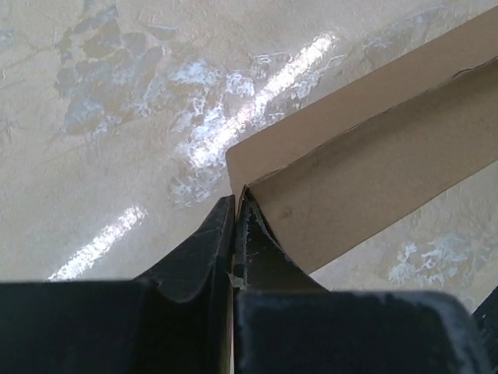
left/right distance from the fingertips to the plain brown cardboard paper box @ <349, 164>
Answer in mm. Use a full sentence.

The left/right displacement of the plain brown cardboard paper box @ <349, 164> relative to the tool tip is 45 millimetres right.

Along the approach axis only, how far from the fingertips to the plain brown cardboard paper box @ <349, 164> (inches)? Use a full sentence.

The approach depth from the fingertips to the plain brown cardboard paper box @ <349, 164> is about 0.6 inches.

